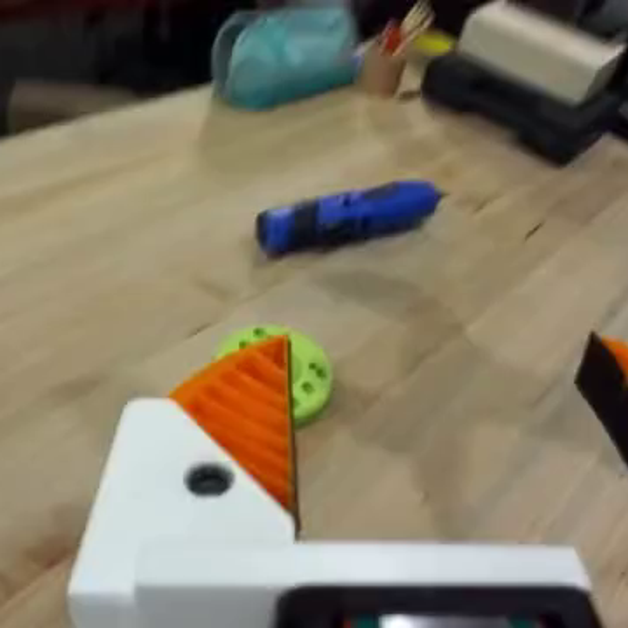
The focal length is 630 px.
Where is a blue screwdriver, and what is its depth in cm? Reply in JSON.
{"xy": [327, 220], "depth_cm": 59.2}
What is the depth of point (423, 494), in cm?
44.3
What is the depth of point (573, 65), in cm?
81.0
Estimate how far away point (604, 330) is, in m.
0.608
